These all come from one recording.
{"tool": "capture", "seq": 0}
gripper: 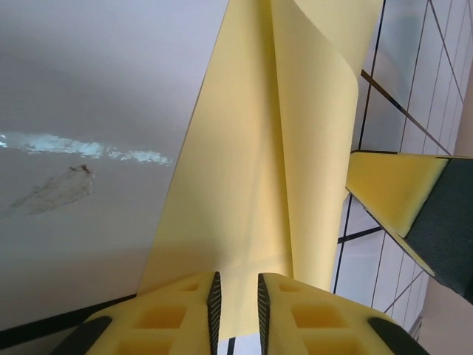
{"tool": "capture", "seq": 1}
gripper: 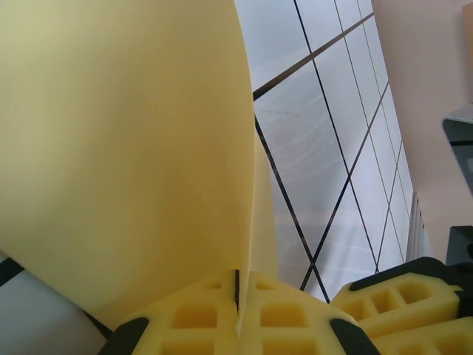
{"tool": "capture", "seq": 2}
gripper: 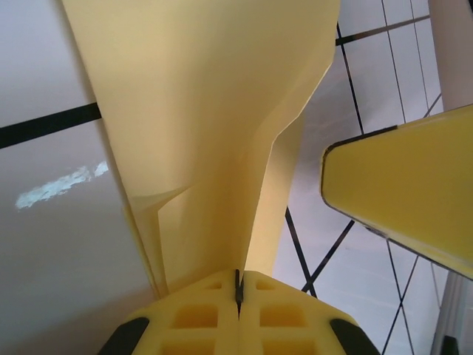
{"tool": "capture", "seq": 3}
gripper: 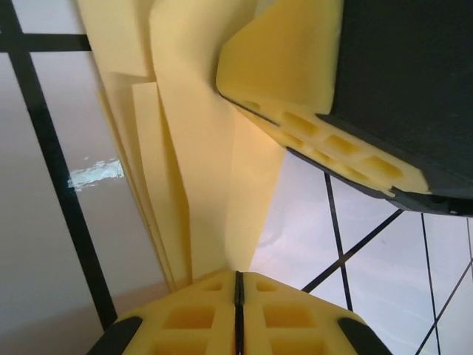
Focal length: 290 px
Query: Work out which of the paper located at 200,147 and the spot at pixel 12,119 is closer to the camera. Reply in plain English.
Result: The spot at pixel 12,119 is in front.
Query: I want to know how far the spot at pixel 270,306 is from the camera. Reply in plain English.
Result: The depth is 71 millimetres.
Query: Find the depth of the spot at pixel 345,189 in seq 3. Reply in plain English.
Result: I'd say 141 millimetres.
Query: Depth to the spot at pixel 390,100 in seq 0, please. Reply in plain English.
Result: 213 millimetres, roughly.
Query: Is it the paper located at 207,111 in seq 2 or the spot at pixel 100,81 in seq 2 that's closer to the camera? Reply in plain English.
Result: That would be the spot at pixel 100,81 in seq 2.
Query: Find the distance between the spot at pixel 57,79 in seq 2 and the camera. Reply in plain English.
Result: 67 millimetres from the camera.
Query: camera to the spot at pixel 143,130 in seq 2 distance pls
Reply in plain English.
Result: I'd estimate 81 millimetres.
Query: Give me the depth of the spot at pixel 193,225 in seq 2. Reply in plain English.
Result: Somewhere near 91 millimetres.
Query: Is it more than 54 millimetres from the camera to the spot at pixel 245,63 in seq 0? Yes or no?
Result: Yes.
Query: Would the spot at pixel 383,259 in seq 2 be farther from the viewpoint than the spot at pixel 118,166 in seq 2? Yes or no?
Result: Yes.
